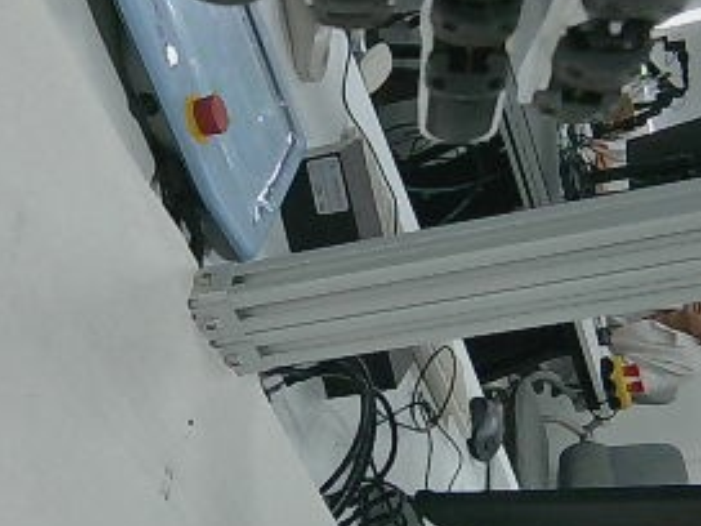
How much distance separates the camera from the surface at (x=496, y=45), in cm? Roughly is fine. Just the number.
21
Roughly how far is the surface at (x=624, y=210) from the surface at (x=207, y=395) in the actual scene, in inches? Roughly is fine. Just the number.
12
